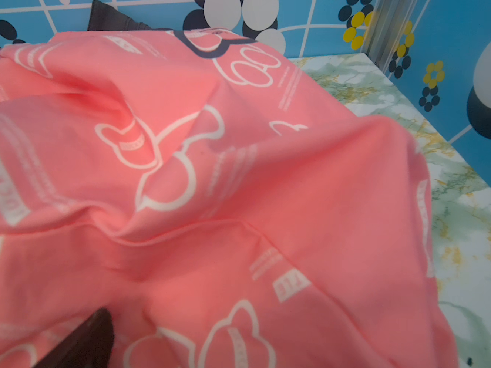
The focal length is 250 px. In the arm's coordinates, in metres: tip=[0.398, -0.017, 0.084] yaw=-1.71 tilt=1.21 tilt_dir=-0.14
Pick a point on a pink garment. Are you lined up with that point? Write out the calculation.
Pink garment: pixel (165, 117)
Spot straight below the gripper: (228, 357)
Gap right in the image ≈ -0.023 m
Gap up in the image ≈ 0.059 m
Image right, in the arm's axes = (cos(yaw), sin(yaw)) = (cos(-1.71), sin(-1.71)) = (-0.139, -0.990)
Image up, in the arm's axes = (-sin(yaw), cos(yaw)) = (0.990, -0.139)
Move = gap right × image right + gap up × image up = -0.023 × (-0.139, -0.990) + 0.059 × (0.990, -0.139) = (0.062, 0.015) m
Target = tip + move = (0.398, -0.017) + (0.062, 0.015) = (0.460, -0.002) m
Length of the move = √(0.062² + 0.015²) = 0.064 m
Lined up (within 0.02 m)? 0.064 ≥ 0.02, so no
